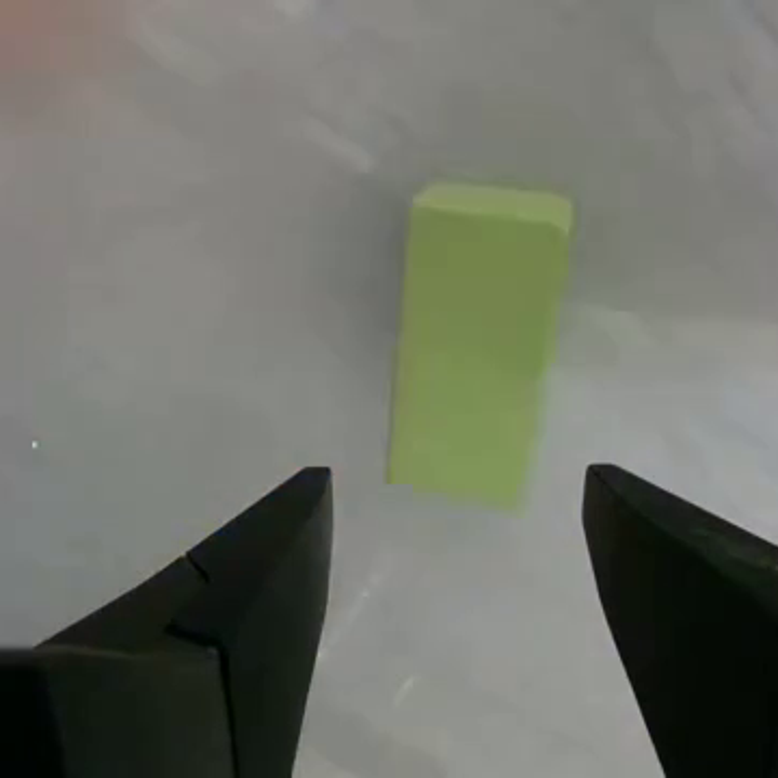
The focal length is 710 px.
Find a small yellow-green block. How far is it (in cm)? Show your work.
Location: (476, 342)
Endpoints: (397, 333), (551, 354)
Apparent size = √((551 − 397)² + (354 − 333)²) = 155 px
True size ≈ 3.0 cm
Depth = focal length × true size ÷ apparent size = 710 × 3.0 ÷ 155 = 13.7 cm
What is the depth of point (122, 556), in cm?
22.3
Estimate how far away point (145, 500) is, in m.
0.212
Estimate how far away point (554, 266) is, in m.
0.132
